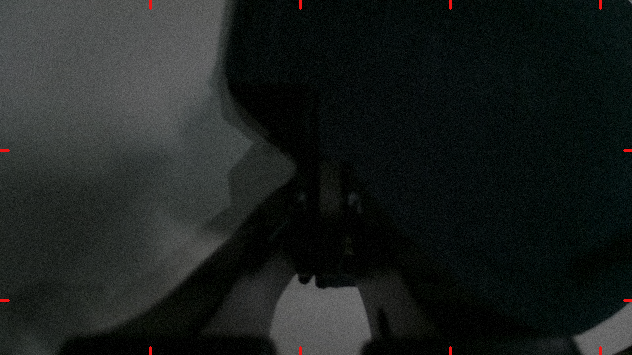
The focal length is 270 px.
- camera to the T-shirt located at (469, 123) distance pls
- Approximately 0.165m.
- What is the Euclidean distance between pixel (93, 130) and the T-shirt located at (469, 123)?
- Approximately 0.212m.
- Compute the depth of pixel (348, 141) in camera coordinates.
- Approximately 0.151m.
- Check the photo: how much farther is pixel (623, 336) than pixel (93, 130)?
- Approximately 0.071m.
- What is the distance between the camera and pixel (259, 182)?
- Approximately 0.157m.
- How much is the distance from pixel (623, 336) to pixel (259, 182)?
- Approximately 0.313m.
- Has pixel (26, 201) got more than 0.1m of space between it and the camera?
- Yep.
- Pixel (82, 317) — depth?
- Approximately 0.131m.
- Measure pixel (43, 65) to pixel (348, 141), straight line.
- Approximately 0.162m.
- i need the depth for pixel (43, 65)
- Approximately 0.134m.
